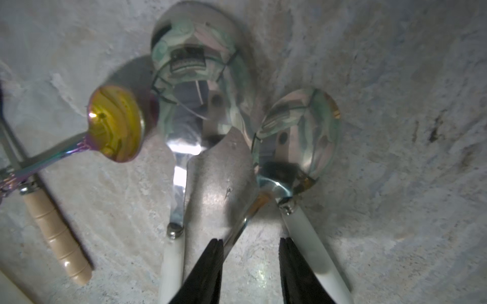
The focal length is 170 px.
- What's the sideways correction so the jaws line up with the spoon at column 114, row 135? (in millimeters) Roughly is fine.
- The lateral shift required before the jaws line up with the spoon at column 114, row 135 is 65 millimeters left.
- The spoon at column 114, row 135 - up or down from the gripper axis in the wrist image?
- For pointing at the spoon at column 114, row 135, the required shift in the wrist image is up.
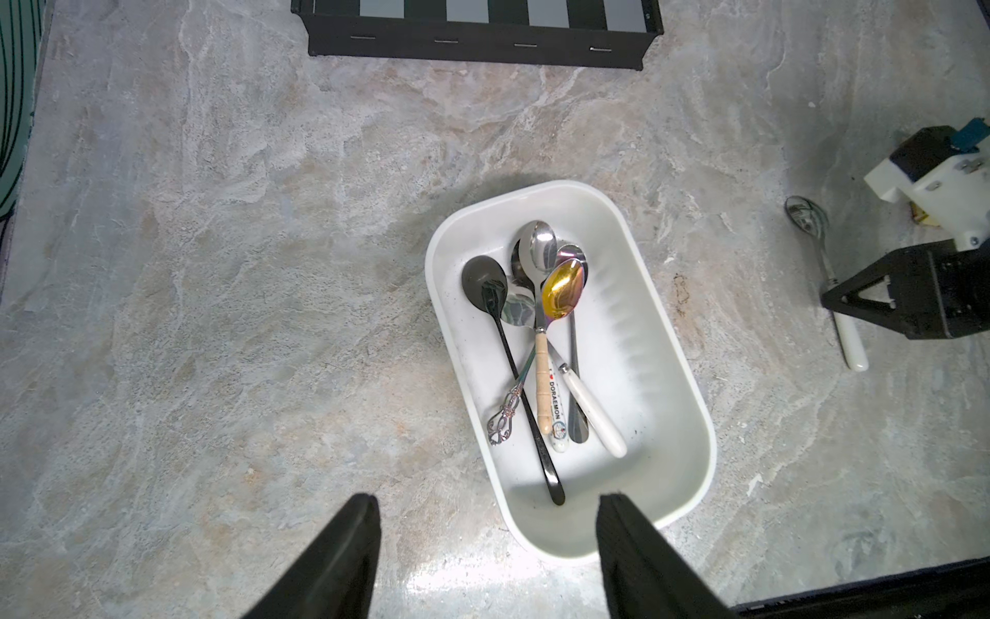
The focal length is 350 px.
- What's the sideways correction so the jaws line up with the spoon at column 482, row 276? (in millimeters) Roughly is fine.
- The lateral shift required before the jaws line up with the spoon at column 482, row 276 is 6 millimeters left.
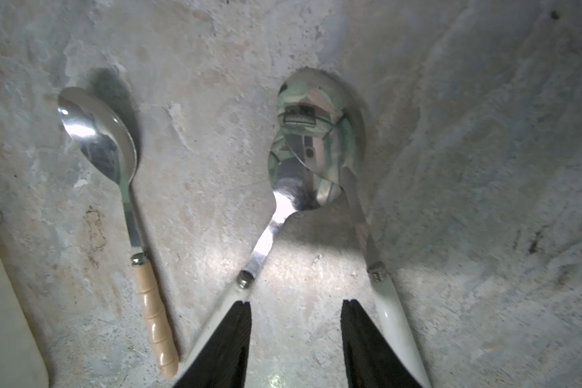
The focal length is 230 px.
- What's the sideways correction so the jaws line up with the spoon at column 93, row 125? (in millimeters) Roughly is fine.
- The lateral shift required before the jaws line up with the spoon at column 93, row 125 is 106 millimeters left.
